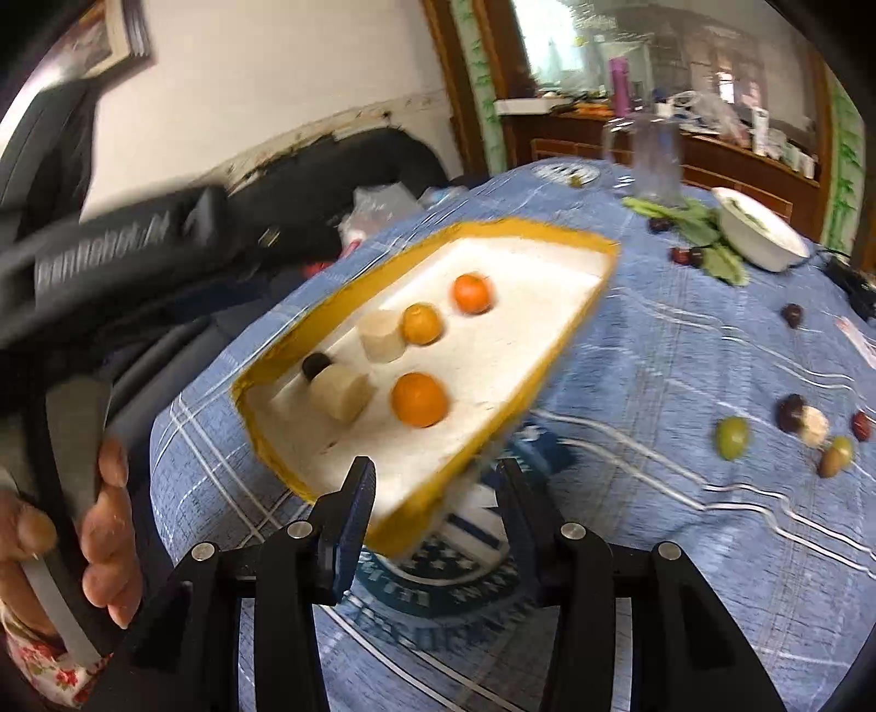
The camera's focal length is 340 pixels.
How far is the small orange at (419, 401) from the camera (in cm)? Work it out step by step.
Physical span ≈ 3.5 cm
Edge pixels: (405, 374), (431, 425)
Span in pixels = √((431 − 405)² + (425 − 374)²) = 57 px
Depth = focal length × physical span / span in pixels = 340 × 3.5 / 57 = 20.9 cm
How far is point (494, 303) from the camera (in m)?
0.28
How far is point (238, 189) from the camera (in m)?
0.89
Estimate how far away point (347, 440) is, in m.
0.21
